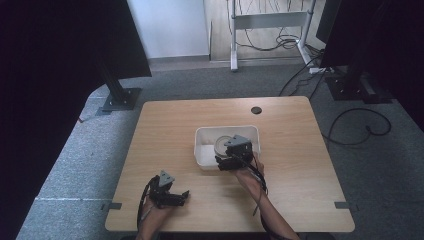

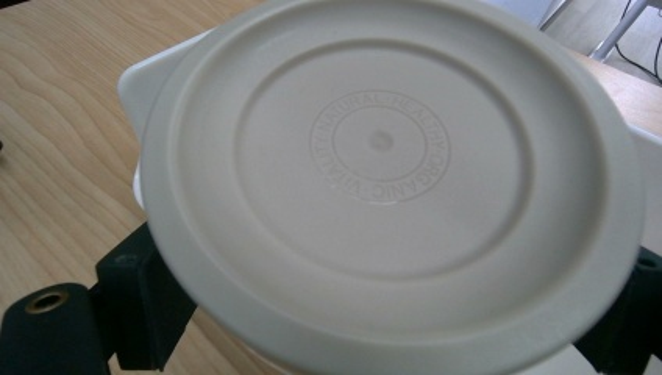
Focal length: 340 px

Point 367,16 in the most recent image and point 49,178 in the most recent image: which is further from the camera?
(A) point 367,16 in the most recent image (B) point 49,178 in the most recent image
B
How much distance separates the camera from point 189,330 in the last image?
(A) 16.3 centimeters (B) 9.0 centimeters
A
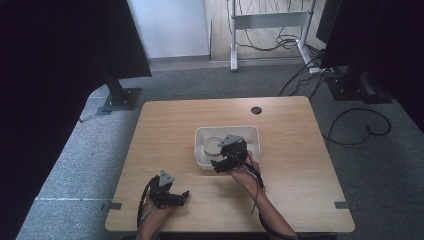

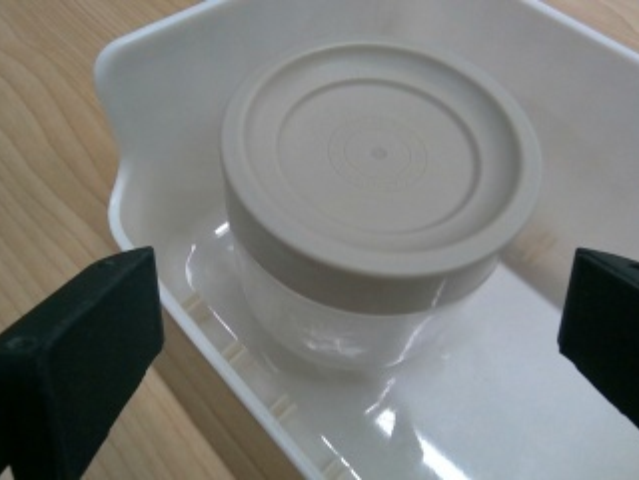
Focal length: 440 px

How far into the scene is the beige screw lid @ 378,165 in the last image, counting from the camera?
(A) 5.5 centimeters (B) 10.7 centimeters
B
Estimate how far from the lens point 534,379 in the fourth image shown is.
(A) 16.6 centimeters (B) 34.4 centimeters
A
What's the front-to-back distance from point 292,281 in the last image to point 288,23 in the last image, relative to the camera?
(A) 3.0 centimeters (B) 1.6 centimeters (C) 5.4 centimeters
C
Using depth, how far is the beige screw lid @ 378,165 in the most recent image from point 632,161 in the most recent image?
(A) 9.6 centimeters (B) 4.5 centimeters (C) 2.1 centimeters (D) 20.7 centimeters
A
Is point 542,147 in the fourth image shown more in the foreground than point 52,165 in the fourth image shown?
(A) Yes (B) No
A
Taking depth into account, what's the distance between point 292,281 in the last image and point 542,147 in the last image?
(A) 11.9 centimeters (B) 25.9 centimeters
A
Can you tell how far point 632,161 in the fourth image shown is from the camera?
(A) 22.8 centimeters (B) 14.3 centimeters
B
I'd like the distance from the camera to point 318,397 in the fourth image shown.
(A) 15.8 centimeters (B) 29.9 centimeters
A
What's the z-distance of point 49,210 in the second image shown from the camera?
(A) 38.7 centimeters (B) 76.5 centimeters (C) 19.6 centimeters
C
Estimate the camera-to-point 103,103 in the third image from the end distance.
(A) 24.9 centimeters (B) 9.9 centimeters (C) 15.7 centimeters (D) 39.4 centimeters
A
